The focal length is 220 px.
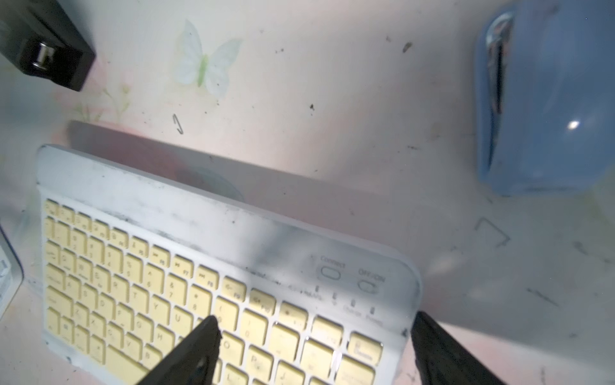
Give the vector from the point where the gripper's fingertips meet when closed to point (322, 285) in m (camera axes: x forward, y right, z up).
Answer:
(0.002, 0.005, 0.015)

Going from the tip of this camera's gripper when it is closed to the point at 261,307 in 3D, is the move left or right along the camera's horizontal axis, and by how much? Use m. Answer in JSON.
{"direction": "left", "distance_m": 0.025}

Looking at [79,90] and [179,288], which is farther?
[79,90]

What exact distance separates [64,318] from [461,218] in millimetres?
271

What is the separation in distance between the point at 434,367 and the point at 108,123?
230 mm

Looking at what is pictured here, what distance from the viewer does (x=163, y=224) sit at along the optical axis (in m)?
0.122

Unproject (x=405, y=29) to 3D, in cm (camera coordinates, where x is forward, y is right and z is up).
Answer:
(9.5, 4.2, 7.0)

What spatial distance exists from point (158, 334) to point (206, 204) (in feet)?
0.285

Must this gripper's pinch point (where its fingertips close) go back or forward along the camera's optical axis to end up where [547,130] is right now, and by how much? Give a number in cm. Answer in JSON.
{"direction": "back", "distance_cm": 3.7}

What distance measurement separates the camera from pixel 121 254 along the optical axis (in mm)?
135

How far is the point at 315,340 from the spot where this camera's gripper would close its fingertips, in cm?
1.2

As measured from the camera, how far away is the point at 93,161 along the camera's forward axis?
5.23 inches

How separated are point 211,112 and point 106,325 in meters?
0.155

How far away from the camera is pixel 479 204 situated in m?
0.092

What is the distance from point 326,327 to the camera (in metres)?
0.098

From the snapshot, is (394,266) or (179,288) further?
(179,288)

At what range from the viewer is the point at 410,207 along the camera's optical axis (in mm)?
100

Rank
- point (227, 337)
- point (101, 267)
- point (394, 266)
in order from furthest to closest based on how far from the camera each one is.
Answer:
point (101, 267) → point (227, 337) → point (394, 266)

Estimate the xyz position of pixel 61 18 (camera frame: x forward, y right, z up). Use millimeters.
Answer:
(143, -164, 111)

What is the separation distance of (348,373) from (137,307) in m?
0.132

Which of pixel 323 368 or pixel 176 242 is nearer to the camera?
pixel 323 368

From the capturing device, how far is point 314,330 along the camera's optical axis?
0.100 meters

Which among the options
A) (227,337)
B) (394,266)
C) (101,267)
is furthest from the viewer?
(101,267)

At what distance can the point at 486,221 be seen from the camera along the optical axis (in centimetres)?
9.1

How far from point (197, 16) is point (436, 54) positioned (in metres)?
0.129

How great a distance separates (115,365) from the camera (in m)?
0.148

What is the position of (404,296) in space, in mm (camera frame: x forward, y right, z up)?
(87, 38, -36)
